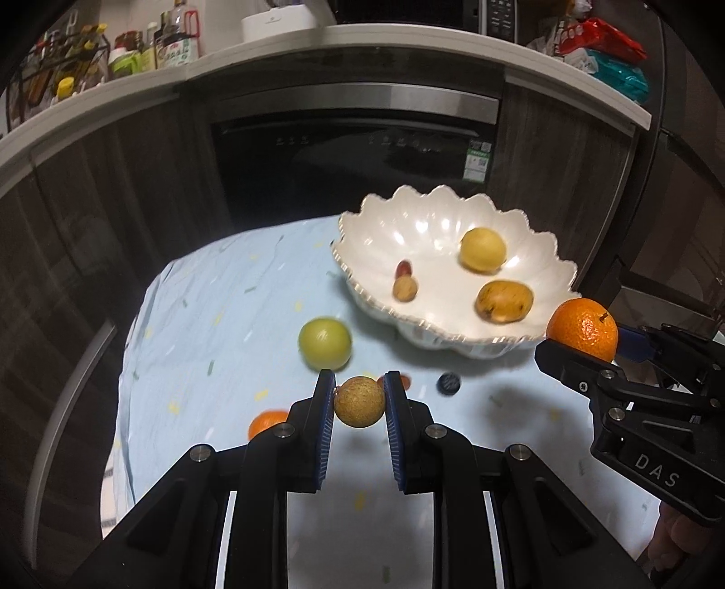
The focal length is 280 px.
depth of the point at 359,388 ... 10.8 centimetres
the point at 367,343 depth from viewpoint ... 27.4 centimetres
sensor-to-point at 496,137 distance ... 39.6 centimetres
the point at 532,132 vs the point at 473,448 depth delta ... 29.5 centimetres
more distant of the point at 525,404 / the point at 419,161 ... The point at 419,161
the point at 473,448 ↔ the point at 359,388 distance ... 5.2 centimetres
